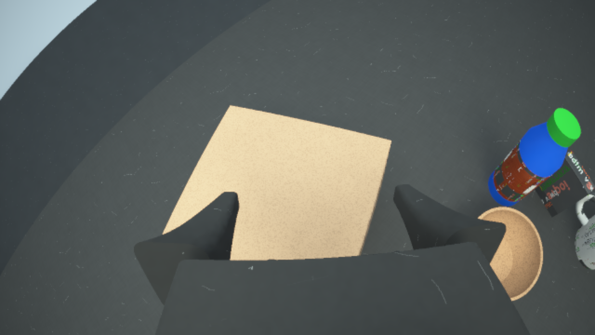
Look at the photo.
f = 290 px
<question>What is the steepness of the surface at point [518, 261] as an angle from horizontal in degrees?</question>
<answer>48</answer>
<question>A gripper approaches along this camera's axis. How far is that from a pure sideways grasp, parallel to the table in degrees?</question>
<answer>61</answer>
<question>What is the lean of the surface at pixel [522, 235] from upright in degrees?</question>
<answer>28</answer>
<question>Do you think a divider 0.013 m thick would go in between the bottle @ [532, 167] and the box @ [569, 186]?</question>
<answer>yes</answer>
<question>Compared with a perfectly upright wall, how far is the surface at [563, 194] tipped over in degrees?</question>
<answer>0</answer>
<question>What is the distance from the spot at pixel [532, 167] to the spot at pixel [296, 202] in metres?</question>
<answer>0.210</answer>
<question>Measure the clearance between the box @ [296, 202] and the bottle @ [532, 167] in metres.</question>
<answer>0.129</answer>
